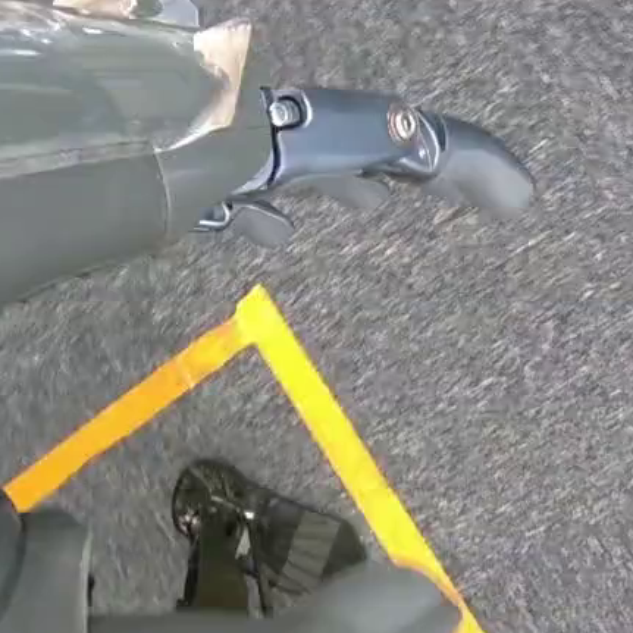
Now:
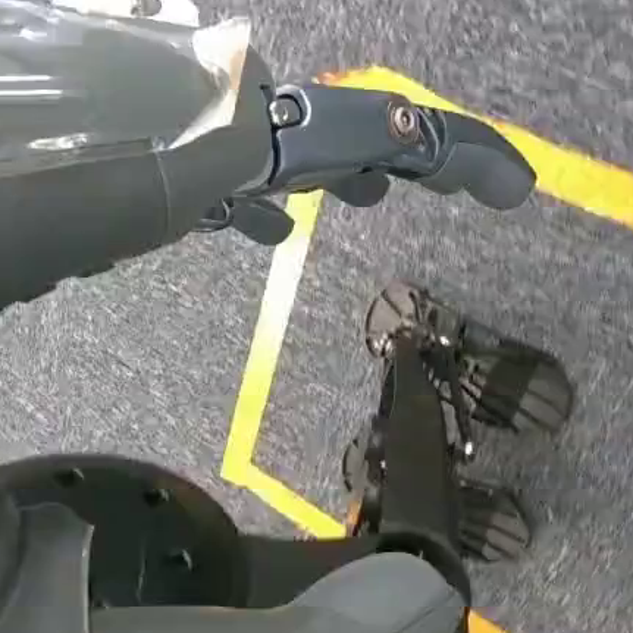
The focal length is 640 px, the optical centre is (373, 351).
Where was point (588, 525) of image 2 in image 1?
out of view
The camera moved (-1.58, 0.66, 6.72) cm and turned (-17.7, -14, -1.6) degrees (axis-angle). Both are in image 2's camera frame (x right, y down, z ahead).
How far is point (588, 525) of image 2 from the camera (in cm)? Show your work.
In image 1: out of view, so can't triangulate
Depth ≈ 43.7 cm
